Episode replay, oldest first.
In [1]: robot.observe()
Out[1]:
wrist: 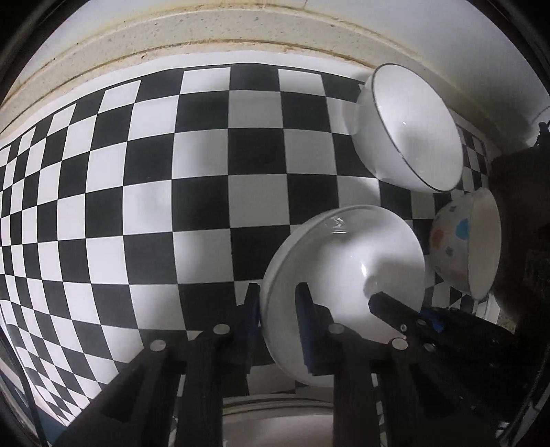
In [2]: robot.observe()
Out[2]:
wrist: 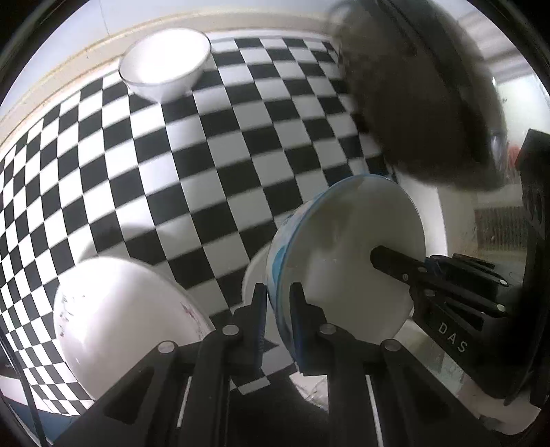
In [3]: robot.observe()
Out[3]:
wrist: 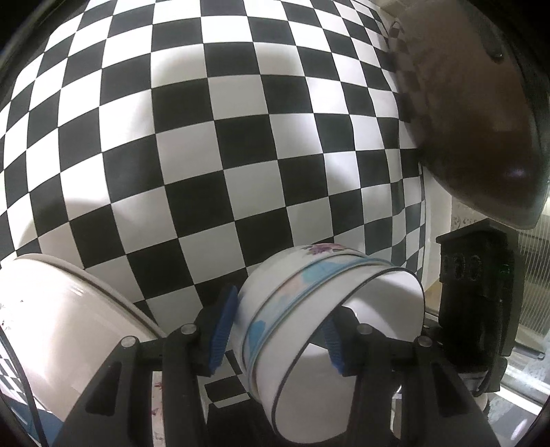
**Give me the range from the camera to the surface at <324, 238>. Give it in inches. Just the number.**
7.4

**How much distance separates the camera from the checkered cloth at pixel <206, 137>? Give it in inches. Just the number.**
5.2

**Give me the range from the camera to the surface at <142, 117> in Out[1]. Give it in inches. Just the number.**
5.3

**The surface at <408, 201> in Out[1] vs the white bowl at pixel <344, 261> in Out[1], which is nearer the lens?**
white bowl at pixel <344, 261> in Out[1]

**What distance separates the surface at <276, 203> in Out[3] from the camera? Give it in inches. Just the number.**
6.4

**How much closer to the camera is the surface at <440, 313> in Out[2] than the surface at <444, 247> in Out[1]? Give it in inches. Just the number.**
3.2

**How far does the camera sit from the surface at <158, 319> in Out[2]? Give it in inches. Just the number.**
7.4

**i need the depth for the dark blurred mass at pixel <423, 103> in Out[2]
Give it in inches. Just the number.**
6.5

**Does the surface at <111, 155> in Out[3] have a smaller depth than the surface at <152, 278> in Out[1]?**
yep

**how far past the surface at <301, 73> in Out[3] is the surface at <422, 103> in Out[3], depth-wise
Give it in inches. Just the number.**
1.0

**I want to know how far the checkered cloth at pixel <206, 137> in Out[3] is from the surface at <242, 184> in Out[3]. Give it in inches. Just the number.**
1.7

